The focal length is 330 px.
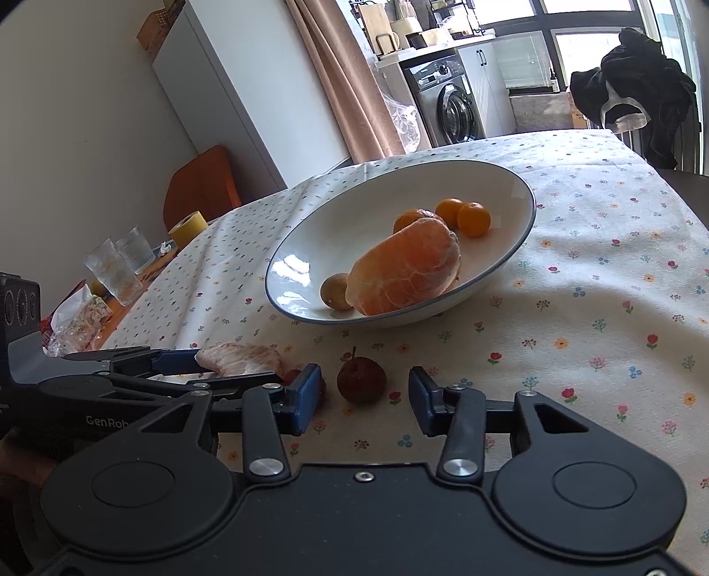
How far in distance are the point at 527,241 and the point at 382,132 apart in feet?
3.742

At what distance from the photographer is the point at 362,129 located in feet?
3.700

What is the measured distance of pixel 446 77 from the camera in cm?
147.1

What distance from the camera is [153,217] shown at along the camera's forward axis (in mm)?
1156

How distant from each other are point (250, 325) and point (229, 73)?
0.928 meters

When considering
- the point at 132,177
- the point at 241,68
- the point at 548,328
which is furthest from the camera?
the point at 132,177

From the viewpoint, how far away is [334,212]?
0.981ft

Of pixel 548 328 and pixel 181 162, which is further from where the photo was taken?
pixel 181 162

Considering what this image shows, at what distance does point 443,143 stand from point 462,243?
1535 millimetres

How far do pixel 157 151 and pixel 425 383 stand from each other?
146.9 cm

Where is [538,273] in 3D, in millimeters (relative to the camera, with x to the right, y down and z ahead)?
(104, -11, 179)

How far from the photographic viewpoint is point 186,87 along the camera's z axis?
92.8 cm

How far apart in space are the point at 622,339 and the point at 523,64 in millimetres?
2712

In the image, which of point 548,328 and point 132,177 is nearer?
point 548,328

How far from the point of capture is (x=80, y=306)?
464 millimetres

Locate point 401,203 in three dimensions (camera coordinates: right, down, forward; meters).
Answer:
(0.034, -0.081, 0.290)

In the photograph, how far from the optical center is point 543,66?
1777 millimetres

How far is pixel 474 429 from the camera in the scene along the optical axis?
0.070 metres

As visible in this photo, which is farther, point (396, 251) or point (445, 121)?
point (445, 121)

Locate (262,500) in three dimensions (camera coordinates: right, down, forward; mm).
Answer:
(-17, 36, 47)

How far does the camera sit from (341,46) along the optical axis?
0.972 metres

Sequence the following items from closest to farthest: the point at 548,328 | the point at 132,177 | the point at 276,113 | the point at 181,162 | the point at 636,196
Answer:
the point at 548,328
the point at 636,196
the point at 276,113
the point at 132,177
the point at 181,162

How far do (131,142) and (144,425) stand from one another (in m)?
1.452
